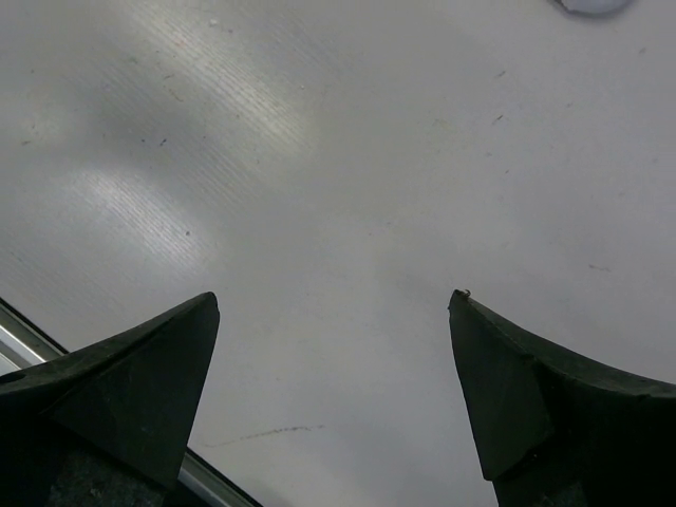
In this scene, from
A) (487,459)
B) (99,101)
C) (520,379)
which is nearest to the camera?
(520,379)

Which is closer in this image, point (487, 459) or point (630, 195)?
point (487, 459)

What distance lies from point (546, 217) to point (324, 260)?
185 millimetres

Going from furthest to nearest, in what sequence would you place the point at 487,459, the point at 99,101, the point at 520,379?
the point at 99,101 → the point at 487,459 → the point at 520,379

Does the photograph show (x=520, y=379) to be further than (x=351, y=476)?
No

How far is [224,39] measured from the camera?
1.074 feet

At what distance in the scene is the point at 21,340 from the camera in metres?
0.333

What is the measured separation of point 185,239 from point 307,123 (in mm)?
136

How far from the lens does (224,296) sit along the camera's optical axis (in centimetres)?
33.7

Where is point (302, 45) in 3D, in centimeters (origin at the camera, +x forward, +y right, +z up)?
(32.9, -3.5, 16.4)

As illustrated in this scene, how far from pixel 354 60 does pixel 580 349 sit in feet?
0.990

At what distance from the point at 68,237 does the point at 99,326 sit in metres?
0.077

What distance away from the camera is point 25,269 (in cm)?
33.1

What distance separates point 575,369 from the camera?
3.15 inches

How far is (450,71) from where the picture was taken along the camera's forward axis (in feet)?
1.091

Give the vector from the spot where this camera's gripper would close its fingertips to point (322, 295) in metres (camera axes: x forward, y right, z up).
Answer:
(0.189, -0.014, -0.017)

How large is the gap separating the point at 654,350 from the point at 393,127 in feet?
0.945

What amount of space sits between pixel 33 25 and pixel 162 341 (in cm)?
35.6

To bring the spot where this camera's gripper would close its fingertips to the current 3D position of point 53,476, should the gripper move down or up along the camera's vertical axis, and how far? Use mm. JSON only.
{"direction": "down", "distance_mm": 20}

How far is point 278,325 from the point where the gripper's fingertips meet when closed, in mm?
201

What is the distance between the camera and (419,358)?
0.342 m

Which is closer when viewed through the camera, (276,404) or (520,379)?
(520,379)

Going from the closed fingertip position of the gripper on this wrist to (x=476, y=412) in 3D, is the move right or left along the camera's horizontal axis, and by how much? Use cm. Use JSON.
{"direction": "right", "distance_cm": 4.3}

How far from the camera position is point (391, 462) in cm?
34.6

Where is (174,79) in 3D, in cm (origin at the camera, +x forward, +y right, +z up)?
(32.8, -13.7, 13.7)

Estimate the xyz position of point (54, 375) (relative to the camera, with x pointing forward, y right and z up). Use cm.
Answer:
(7.6, -5.4, -2.3)

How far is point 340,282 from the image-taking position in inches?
13.31
